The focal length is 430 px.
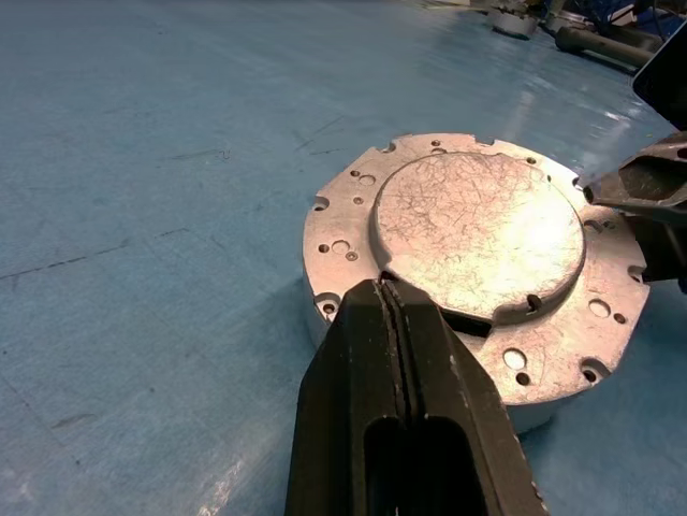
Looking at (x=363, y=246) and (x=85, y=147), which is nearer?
(x=363, y=246)

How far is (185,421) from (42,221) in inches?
3.86

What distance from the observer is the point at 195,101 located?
258mm

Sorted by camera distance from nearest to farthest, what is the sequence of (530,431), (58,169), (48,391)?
(48,391)
(530,431)
(58,169)

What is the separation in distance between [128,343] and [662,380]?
18.2cm

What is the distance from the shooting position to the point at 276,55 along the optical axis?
14.63 inches

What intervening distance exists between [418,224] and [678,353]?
13.1cm

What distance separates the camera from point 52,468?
0.092m

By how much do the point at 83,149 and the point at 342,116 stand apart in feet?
0.527

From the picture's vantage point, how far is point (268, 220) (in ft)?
0.584

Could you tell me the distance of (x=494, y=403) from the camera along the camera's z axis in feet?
0.211

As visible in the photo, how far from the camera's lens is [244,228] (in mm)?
170

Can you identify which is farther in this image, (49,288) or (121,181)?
(121,181)

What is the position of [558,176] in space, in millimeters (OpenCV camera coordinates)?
(75, -30, 146)

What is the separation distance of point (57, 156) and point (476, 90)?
369mm

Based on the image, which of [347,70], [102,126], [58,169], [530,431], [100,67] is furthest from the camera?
[347,70]

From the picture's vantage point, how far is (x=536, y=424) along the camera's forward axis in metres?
0.110

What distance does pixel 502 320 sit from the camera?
0.104m

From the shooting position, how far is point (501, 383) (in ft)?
0.317

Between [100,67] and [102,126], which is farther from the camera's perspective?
[100,67]

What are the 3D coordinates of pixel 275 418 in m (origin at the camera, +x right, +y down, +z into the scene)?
(-0.018, 0.041, 0.111)

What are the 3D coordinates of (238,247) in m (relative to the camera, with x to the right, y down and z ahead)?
(-0.039, -0.005, 0.160)

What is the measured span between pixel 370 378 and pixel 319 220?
0.072 metres
